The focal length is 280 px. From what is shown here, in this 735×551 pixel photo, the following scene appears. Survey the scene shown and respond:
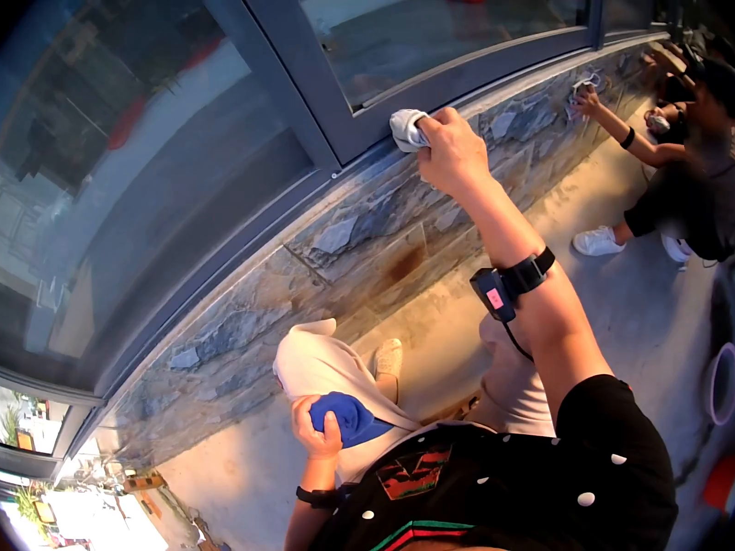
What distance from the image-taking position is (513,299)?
31.0cm

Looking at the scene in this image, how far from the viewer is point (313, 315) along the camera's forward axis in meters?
0.63

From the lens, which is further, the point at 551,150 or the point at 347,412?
the point at 551,150

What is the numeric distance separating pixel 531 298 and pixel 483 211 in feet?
0.39

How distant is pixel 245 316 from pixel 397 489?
0.39 m

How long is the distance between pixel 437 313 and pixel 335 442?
1.899ft

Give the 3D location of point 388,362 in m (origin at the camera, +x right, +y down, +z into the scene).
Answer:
(0.062, 0.263, 0.825)

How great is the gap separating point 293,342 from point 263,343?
0.456 feet

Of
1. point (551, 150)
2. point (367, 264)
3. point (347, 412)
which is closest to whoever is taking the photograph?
point (347, 412)

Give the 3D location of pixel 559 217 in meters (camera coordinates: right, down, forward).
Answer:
(0.729, -0.221, 0.881)

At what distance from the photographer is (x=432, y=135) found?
1.008 feet

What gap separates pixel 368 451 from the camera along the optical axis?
434 mm

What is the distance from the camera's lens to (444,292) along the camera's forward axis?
0.91 meters

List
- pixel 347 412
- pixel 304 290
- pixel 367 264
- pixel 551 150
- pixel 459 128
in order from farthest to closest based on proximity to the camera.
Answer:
pixel 551 150
pixel 367 264
pixel 304 290
pixel 347 412
pixel 459 128

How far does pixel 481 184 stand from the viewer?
0.30 m

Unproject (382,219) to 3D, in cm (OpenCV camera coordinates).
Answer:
(2.6, -10.0, 49.6)

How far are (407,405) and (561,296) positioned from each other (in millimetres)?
702

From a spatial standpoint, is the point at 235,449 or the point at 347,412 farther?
the point at 235,449

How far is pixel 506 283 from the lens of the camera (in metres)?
0.31

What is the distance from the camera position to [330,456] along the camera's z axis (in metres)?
0.41

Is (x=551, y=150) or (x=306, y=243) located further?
(x=551, y=150)

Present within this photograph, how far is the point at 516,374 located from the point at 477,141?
34.6 cm

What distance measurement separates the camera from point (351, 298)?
2.197ft
